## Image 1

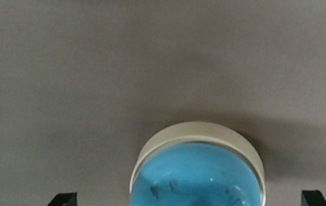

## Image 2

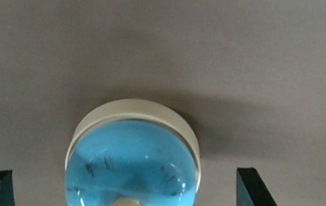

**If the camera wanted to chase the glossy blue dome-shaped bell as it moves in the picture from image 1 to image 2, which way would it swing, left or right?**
left

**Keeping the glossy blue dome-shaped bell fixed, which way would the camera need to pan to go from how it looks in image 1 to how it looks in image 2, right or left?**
right

